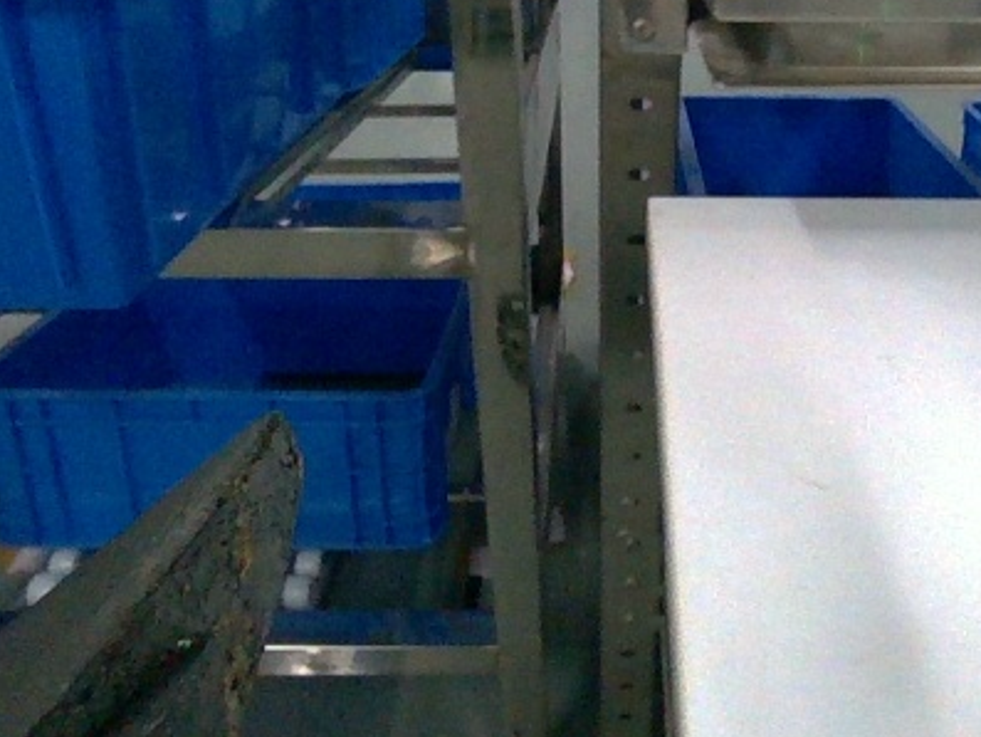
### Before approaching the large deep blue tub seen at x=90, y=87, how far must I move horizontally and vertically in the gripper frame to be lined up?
257 mm to the left and 107 mm down

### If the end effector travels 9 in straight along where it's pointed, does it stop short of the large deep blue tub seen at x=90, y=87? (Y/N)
Y

